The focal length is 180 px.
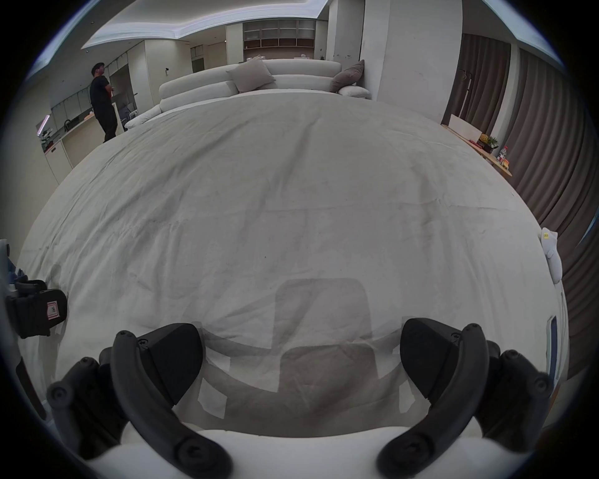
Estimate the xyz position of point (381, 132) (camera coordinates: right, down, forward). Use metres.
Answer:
(0.142, -0.186, 0.250)

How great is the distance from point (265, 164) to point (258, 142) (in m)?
0.058

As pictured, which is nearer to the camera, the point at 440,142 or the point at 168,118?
the point at 440,142

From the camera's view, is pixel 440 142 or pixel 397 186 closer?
pixel 397 186

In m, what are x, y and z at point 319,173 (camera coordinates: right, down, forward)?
(0.020, -0.066, 0.168)

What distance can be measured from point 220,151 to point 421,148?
0.311 metres

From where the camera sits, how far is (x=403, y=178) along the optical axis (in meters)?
0.168

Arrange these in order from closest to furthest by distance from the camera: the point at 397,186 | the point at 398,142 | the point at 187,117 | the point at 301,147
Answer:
1. the point at 397,186
2. the point at 301,147
3. the point at 398,142
4. the point at 187,117

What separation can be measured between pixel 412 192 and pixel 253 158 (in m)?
0.176

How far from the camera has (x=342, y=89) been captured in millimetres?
1291

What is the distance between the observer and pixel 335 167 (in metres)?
0.174

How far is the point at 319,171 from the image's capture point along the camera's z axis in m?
0.170

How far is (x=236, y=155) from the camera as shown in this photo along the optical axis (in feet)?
0.619

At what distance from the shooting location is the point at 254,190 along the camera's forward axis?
0.152 meters

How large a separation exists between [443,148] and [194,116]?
0.592m

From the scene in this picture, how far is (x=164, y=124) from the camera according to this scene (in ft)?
1.106

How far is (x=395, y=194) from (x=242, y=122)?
0.856 ft

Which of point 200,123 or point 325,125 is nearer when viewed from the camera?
point 325,125

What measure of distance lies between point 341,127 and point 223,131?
0.189m

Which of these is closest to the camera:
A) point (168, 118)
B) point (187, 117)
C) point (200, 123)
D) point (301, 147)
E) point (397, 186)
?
point (397, 186)

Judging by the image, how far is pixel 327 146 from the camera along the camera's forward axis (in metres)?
0.201

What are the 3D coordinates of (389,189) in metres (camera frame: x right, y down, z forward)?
(0.090, -0.050, 0.157)

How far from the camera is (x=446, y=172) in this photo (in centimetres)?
18.6
